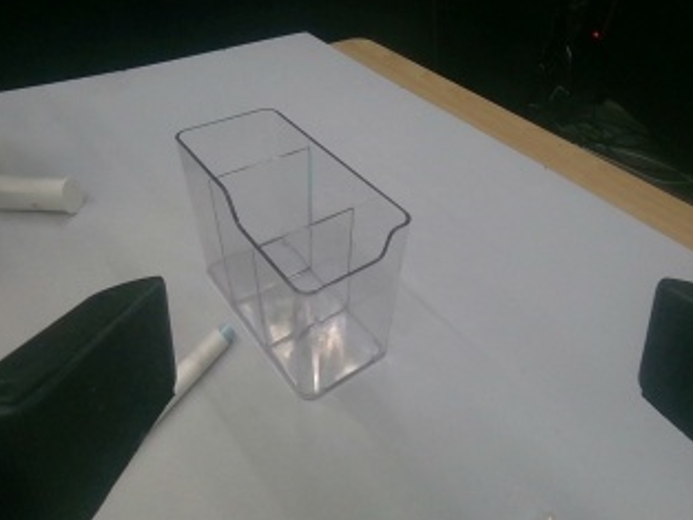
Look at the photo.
### Give an estimate of the distance between the spot at pixel <510, 32> and the box at pixel <293, 255>.
1. 745 mm
2. 1600 mm
3. 3436 mm
2

### Checking: how far is the spot at pixel <176, 25> from my camera right now?
1. 741 mm
2. 1526 mm
1

### Nearer to camera: the marker at pixel <9, 193>, or the box at pixel <293, 255>?
1. the box
2. the marker
1

